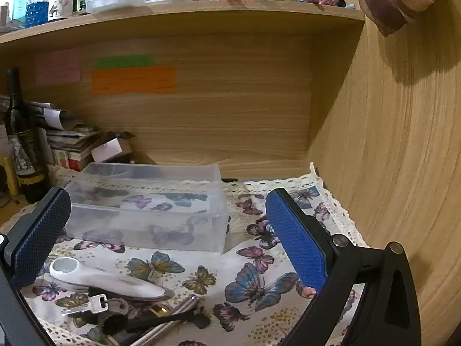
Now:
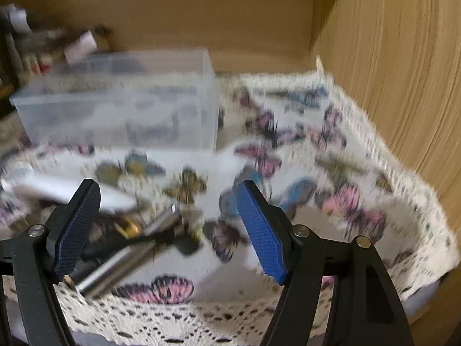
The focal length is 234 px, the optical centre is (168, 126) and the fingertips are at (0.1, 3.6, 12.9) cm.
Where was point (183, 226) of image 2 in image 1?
[199, 308]
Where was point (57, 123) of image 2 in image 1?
[88, 219]
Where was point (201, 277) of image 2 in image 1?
[212, 341]
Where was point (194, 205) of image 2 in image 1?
[206, 294]
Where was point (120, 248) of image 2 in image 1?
[155, 325]
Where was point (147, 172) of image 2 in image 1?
[170, 269]
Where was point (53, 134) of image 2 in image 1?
[87, 230]
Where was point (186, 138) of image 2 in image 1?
[199, 242]
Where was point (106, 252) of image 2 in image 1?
[145, 327]
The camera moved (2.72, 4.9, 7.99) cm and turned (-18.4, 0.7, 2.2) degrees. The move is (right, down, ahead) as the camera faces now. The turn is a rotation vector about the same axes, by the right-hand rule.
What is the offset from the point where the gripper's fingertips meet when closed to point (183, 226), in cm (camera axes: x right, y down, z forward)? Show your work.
In image 1: (199, 308)
Lens distortion: too large to triangulate
Depth by eye ≈ 18.6 cm
Right of the camera ≈ 1.3 cm
Down from the camera ≈ 8.5 cm
Offset = (right, down, depth) − fingertips = (1.3, 8.5, 18.6) − (0.1, 3.6, 12.9) = (1.2, 4.9, 5.7) cm
Is that point where the fingertips would close? no
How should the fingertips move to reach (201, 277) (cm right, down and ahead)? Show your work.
In image 1: (212, 341)
Lens distortion: too large to triangulate
Depth by eye ≈ 14.3 cm
Right of the camera ≈ 2.5 cm
Down from the camera ≈ 11.0 cm
Offset = (right, down, depth) − fingertips = (2.5, 11.0, 14.3) − (0.1, 3.6, 12.9) = (2.4, 7.4, 1.4) cm
Is that point where the fingertips would close? no
